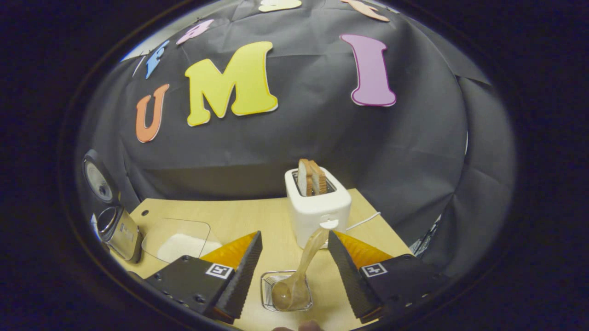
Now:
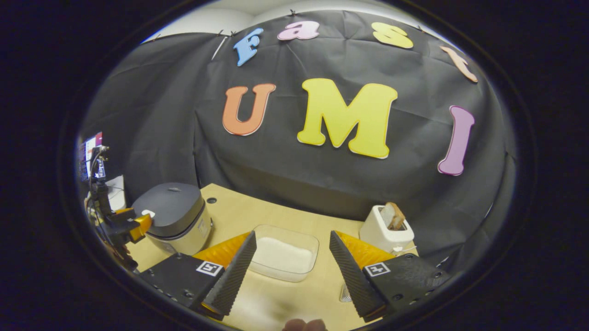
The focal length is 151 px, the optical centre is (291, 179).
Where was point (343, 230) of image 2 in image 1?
[267, 211]
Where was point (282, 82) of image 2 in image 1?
[174, 78]
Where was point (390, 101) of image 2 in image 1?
[265, 52]
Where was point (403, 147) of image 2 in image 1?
[294, 90]
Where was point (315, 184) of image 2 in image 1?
[217, 165]
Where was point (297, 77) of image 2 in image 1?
[183, 68]
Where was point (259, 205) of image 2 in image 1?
[182, 206]
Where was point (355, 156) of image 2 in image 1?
[243, 119]
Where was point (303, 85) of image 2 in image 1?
[186, 73]
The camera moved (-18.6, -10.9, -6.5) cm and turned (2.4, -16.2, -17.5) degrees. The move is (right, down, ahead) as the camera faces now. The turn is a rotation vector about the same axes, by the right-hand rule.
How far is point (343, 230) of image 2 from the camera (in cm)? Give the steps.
In image 1: (267, 211)
Lens distortion: too large to triangulate
Depth ≈ 56.0 cm
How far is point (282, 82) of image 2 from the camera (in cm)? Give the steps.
In image 1: (174, 78)
Lens distortion: too large to triangulate
Depth ≈ 52.3 cm
